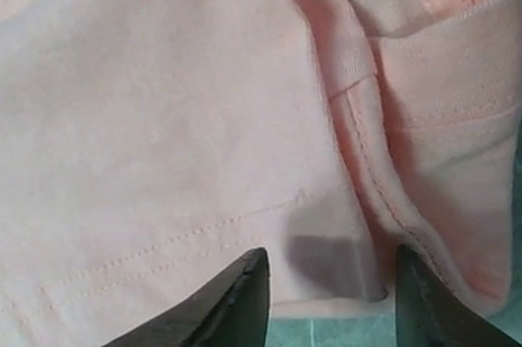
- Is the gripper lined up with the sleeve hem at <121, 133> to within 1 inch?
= No.
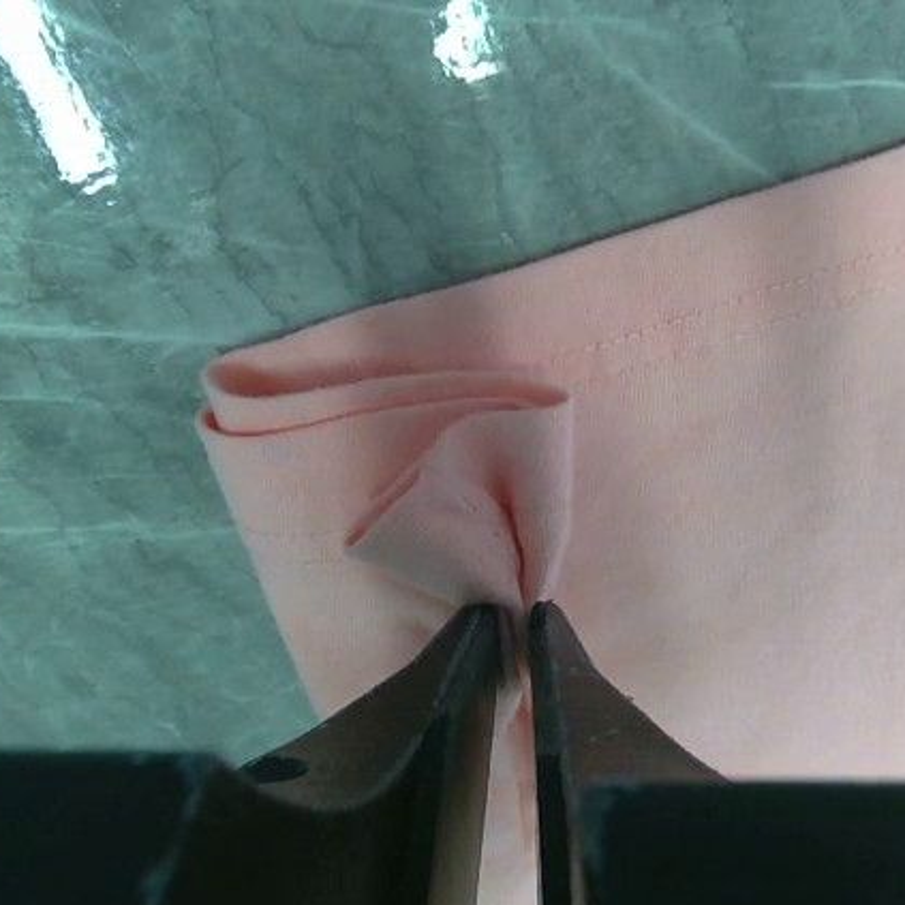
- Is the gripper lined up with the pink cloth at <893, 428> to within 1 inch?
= No.
